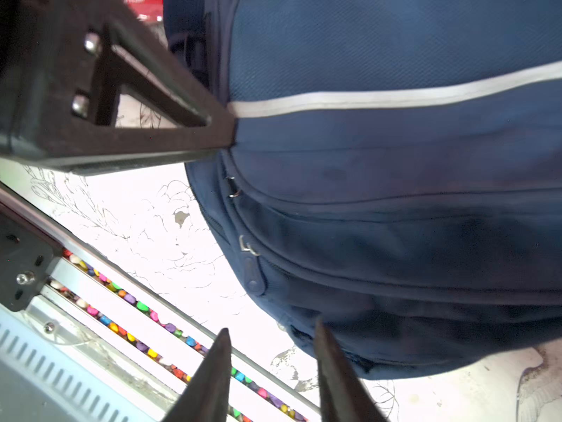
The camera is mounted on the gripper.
The point at <152, 71> further away than the point at <53, 57>? (Y/N) -> Y
What is the distance between the point at <53, 57> and the point at <91, 353>, measured point to point, in m? -> 0.260
From where the camera stands, is the point at <91, 353> or the point at <360, 101> closer? -> point at <360, 101>
What's the depth of the point at <413, 18> in this frame, in m? -> 0.127
0.05 metres: is the point at <348, 114> farther than that from the camera? (Y/N) -> Y
